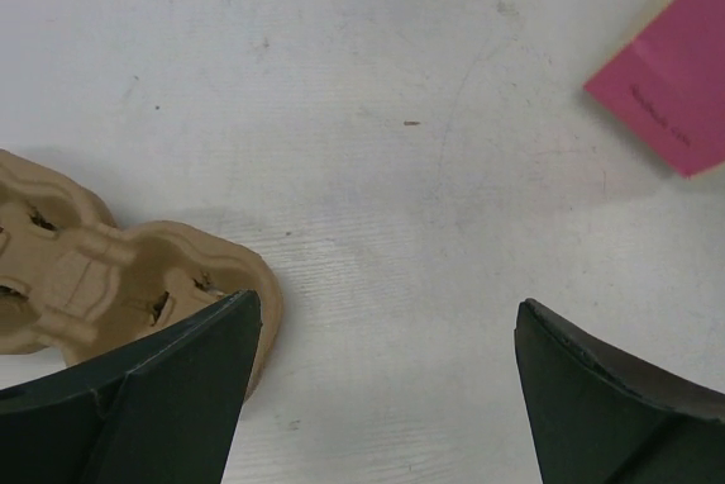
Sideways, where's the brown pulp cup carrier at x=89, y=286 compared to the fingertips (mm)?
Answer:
167mm to the left
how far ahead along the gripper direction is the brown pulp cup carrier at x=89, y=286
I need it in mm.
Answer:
71mm
